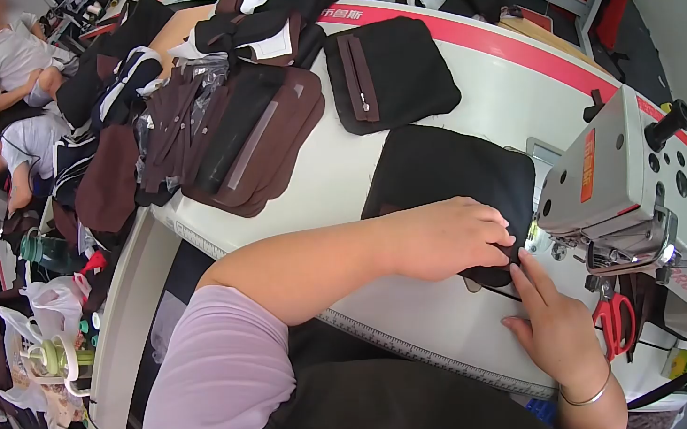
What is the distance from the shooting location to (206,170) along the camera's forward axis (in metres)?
0.41

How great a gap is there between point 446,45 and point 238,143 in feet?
1.16

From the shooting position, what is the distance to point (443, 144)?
35.1 centimetres

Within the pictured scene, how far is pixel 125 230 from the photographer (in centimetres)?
41.7

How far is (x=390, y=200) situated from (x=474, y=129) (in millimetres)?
147

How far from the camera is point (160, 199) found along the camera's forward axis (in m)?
0.41

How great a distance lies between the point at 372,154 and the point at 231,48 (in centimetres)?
30.0

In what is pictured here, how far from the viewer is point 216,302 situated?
0.846 ft

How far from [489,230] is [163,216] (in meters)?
0.49

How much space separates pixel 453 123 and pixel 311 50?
9.94 inches

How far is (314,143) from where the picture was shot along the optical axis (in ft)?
1.29

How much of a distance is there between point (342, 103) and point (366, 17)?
0.658 feet

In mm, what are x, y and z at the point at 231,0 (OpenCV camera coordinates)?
(-218, -425, 427)

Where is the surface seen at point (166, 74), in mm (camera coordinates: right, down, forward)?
(-405, -319, 516)

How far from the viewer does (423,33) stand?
391mm

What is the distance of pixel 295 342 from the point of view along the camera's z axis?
45.8 cm

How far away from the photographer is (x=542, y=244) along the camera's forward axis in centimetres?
29.9

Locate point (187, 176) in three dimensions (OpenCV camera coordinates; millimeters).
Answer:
(-244, -57, 404)
